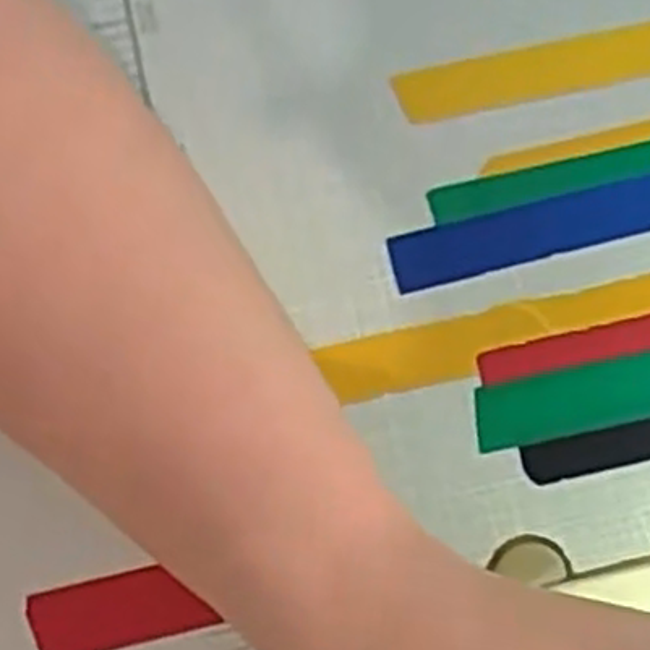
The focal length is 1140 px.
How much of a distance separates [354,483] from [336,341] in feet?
0.244

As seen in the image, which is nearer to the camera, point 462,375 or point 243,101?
point 462,375

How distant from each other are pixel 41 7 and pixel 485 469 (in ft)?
0.497

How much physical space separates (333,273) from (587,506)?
89 millimetres

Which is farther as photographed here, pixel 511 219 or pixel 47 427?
pixel 511 219

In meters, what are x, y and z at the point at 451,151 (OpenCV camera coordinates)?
(0.034, -0.047, 0.311)

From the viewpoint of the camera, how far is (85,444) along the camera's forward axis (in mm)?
238

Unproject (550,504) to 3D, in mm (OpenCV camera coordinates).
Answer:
(55, 44, 275)

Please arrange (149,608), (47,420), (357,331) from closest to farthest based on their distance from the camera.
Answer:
(47,420)
(149,608)
(357,331)

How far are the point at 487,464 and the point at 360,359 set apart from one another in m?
0.042

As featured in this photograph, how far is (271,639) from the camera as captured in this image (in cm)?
21.8

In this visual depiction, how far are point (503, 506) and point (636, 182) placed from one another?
9.7cm

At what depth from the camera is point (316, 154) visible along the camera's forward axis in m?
0.314

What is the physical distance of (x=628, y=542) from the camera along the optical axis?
27.2 centimetres

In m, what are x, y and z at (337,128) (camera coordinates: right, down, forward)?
(0.004, -0.053, 0.315)

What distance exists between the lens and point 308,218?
307mm

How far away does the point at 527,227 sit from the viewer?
302 millimetres

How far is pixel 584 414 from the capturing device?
0.284 m

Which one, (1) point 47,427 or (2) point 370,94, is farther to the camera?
(2) point 370,94

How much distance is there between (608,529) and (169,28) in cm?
18.6

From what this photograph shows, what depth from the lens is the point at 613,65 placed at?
31.5 centimetres

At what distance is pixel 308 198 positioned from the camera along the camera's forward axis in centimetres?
30.9

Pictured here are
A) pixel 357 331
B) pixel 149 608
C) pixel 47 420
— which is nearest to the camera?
pixel 47 420
